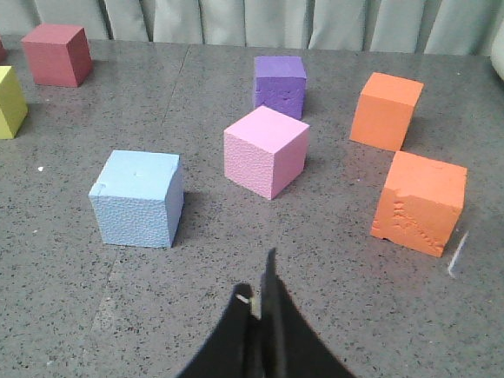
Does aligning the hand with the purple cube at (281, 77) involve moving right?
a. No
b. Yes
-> b
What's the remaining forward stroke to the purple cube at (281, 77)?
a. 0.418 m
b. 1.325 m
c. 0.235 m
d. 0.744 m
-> a
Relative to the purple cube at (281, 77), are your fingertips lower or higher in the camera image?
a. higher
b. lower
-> b
